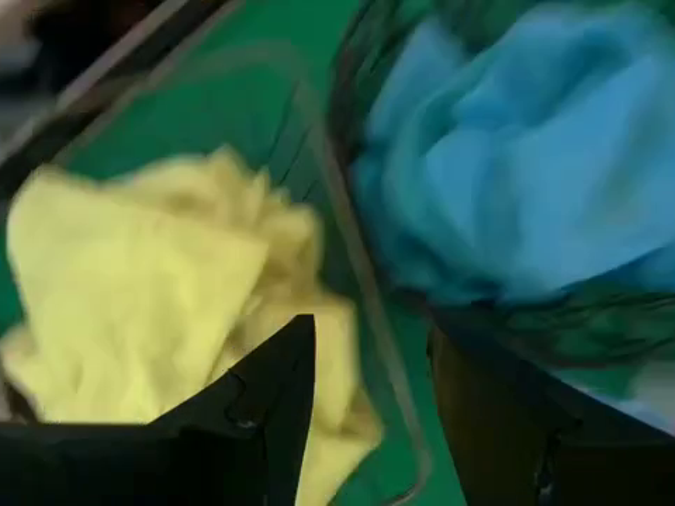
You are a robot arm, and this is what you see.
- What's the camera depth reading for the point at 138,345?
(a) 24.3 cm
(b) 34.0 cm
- (a) 24.3 cm
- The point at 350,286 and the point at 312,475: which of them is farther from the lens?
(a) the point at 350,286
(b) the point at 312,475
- (a) the point at 350,286
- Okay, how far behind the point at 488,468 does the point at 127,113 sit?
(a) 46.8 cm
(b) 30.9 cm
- (b) 30.9 cm
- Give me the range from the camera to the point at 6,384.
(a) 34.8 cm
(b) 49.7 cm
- (a) 34.8 cm
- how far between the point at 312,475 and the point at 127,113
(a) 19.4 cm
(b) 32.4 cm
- (b) 32.4 cm
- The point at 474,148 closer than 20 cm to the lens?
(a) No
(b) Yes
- (a) No
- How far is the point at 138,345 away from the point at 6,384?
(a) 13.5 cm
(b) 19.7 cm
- (b) 19.7 cm
